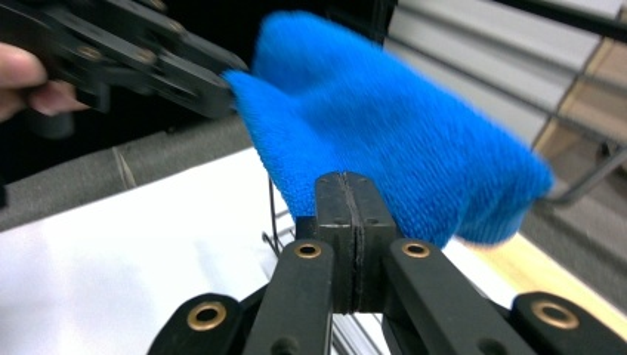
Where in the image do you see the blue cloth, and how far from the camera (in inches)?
column 414, row 139, 5.0 inches
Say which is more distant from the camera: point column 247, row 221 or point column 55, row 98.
point column 247, row 221
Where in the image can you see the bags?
I can't see the bags here.
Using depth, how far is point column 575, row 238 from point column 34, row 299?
about 59.1 inches
